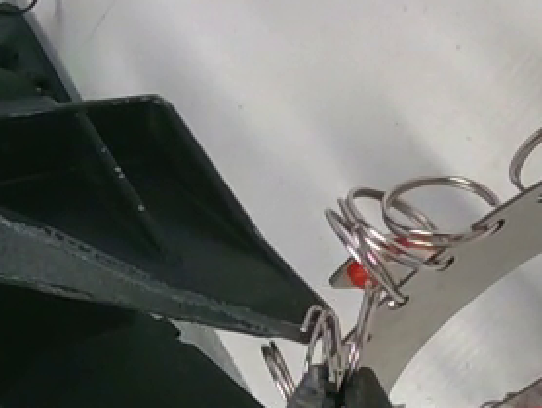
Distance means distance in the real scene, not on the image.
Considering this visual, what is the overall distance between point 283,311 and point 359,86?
0.219 meters

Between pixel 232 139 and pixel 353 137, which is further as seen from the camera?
pixel 232 139

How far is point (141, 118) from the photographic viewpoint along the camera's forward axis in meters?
0.203

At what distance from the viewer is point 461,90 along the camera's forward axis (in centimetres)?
32.6

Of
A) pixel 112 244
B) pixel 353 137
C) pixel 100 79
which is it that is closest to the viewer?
pixel 112 244

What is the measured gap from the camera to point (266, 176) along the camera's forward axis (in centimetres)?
39.6

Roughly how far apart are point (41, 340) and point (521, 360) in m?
0.181

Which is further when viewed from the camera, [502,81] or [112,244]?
[502,81]

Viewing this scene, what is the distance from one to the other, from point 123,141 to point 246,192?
203mm

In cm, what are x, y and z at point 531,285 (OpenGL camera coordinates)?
(10.3, -3.2, -29.2)

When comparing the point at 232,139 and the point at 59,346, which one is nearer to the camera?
the point at 59,346

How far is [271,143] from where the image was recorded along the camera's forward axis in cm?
39.6

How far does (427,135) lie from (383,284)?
208 millimetres

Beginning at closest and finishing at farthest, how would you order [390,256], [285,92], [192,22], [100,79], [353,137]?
[390,256]
[353,137]
[285,92]
[192,22]
[100,79]

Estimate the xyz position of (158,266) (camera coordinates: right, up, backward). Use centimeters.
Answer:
(-2.4, -1.4, -16.7)

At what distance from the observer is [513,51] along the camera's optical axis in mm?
313

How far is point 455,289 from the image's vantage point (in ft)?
0.459

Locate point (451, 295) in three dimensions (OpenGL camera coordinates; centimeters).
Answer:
(3.4, -1.7, -14.1)

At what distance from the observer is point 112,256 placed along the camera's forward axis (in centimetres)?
16.4

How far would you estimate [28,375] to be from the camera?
20.2 cm

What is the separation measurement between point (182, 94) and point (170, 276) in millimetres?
293

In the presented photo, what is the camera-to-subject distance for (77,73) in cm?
51.9

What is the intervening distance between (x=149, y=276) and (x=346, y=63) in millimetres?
231
